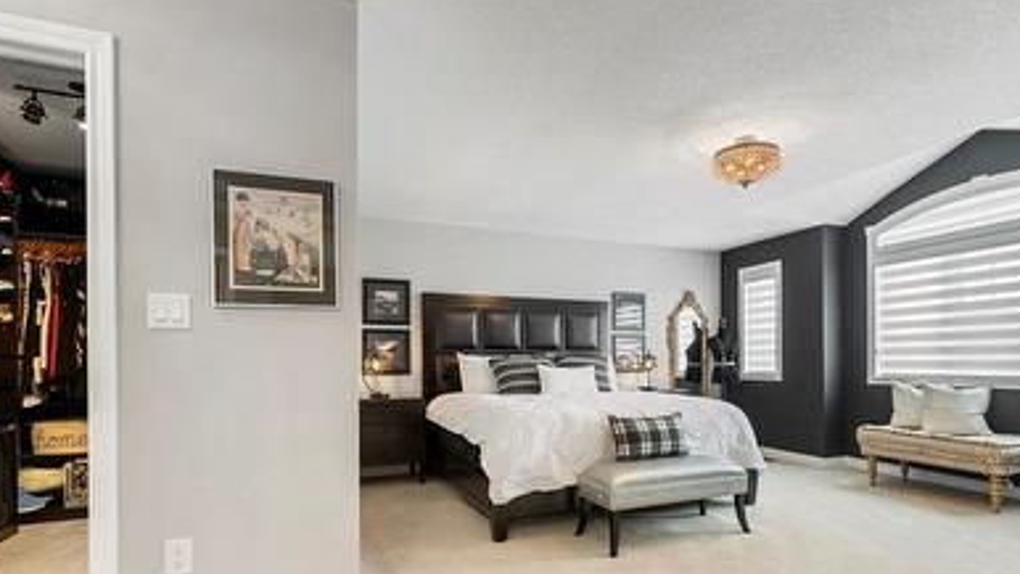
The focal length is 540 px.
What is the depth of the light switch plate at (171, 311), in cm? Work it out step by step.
Endpoints: (146, 311), (191, 311)
Actual size ≈ 15.1 cm
Size in the image = 191 - 146 = 45 px
Distance = focal length × actual size / size in the image = 540 × 15.1 / 45 = 181.2 cm
